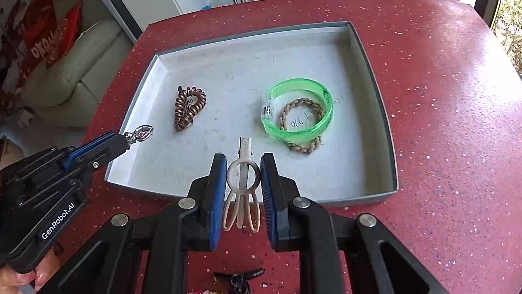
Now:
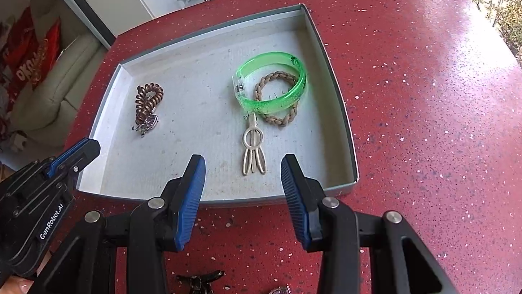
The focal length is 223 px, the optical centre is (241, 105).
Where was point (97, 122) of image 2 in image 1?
[130, 111]
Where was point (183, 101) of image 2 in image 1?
[227, 101]
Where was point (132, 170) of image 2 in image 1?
[168, 165]
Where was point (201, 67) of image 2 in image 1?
[245, 69]
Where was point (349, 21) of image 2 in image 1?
[387, 42]
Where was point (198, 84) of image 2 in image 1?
[242, 86]
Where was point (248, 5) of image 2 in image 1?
[290, 13]
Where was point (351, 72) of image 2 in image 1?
[388, 91]
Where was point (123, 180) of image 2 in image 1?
[156, 173]
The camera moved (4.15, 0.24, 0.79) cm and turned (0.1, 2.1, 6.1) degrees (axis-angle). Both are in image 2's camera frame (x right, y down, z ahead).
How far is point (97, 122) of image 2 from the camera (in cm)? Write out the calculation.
Match in image 1: (130, 111)
Lens distortion: too large to triangulate
Depth by eye ≈ 25.5 cm
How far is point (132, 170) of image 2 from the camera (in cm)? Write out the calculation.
Match in image 1: (168, 165)
Lens distortion: too large to triangulate
Depth by eye ≈ 22.8 cm
